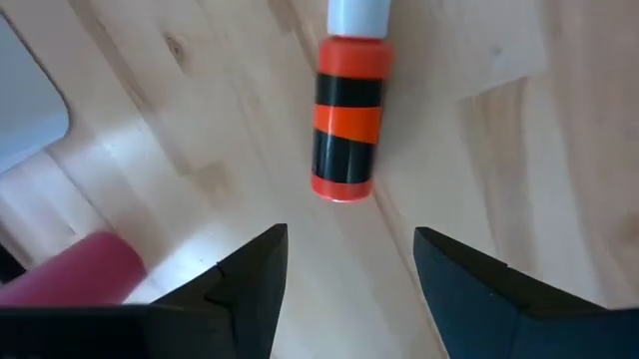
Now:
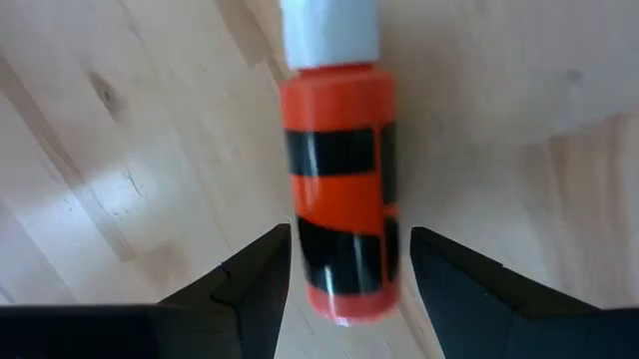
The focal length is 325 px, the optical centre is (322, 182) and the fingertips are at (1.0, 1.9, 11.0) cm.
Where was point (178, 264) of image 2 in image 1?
[224, 179]
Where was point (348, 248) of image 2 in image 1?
[345, 154]
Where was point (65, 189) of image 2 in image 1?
[139, 118]
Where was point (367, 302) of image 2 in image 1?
[351, 190]
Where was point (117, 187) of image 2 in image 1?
[180, 119]
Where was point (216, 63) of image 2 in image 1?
[258, 30]
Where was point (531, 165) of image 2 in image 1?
[467, 110]
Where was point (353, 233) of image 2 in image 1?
[350, 146]
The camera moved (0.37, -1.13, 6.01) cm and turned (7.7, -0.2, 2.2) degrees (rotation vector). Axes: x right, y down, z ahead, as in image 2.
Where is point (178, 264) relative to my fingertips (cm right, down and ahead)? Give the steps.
In image 1: (224, 179)
Lens distortion: small
Corrected for the turn = (224, 179) rotated by (-7.7, 0.2, -2.2) degrees = (225, 227)
Shift in x = 225 - 178 = 47 px
Pixels from centre = 225 - 322 = -97 px
Depth = (focal length × move right - pixels from centre × move ahead) / shift = (325 × 0.37 - (-97) × 6.01) / 47 = (120.25 - (-582.97)) / 47 = 703.22 / 47 = 15.0 cm
Right of the camera = (x - centre x) × depth / focal length = (178 - 322) × 15.0 / 325 = -6.6 cm
Down from the camera = (y - centre y) × depth / focal length = (264 - 182) × 15.0 / 325 = 3.8 cm
From the fingertips = (right, down, depth) - fingertips = (-6.6, 3.8, 15.0) - (1.0, 1.9, 11.0) = (-7.6, 1.9, 4.0) cm
Would closing now pinch that exact spot? no
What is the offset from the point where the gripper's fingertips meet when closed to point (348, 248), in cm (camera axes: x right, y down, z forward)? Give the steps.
In image 1: (345, 154)
Lens distortion: small
Corrected for the turn = (345, 154) rotated by (-7.7, 0.2, -2.2) degrees = (346, 197)
Shift in y = 197 - 248 = -51 px
Pixels from centre = 197 - 182 = 15 px
Depth = (focal length × move down - pixels from centre × move ahead) / shift = (325 × (-1.13) - 15 × 6.01) / (-51) = (-367.25 - 90.15) / (-51) = -457.4 / (-51) = 9.0 cm
Right of the camera = (x - centre x) × depth / focal length = (348 - 322) × 9.0 / 325 = 0.7 cm
Down from the camera = (y - centre y) × depth / focal length = (248 - 182) × 9.0 / 325 = 1.8 cm
From the fingertips = (right, down, depth) - fingertips = (0.7, 1.8, 9.0) - (1.0, 1.9, 11.0) = (-0.3, -0.1, -2.0) cm
Would closing now pinch that exact spot? yes
